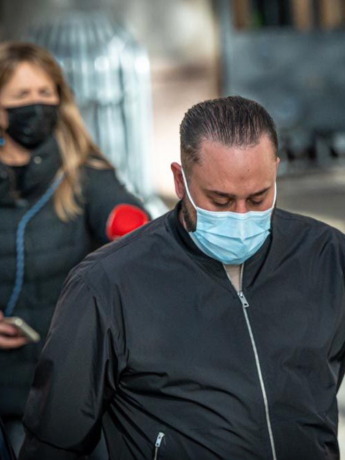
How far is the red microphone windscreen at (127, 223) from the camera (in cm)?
640.5
